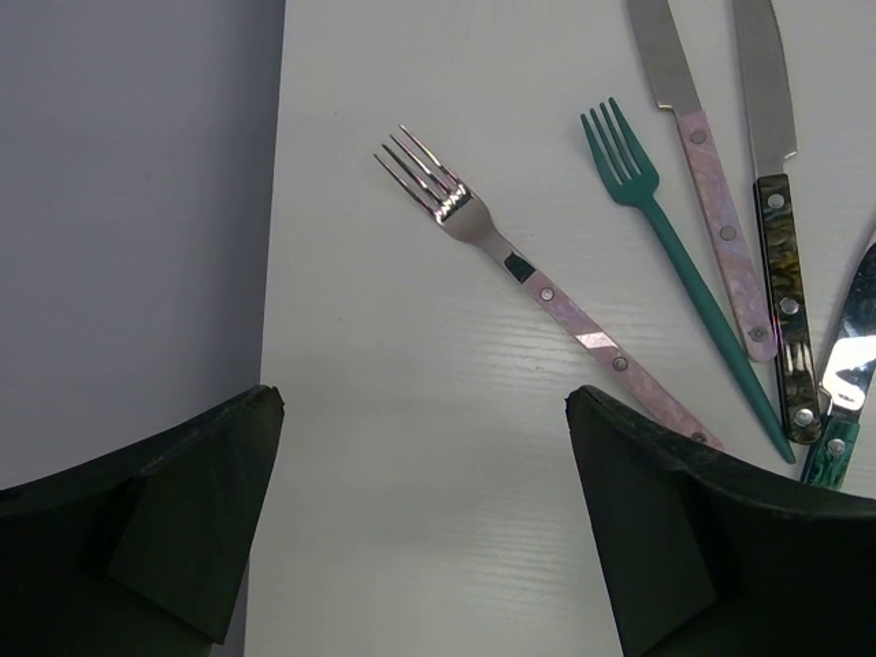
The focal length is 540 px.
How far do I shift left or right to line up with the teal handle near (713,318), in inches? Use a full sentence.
The side-to-side move that centers the gripper on the teal handle near (713,318) is 4.9 in right.
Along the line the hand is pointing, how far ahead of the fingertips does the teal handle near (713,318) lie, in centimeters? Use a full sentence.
Along the gripper's pointing direction, the teal handle near (713,318) lies ahead of the fingertips by 7.1 cm.
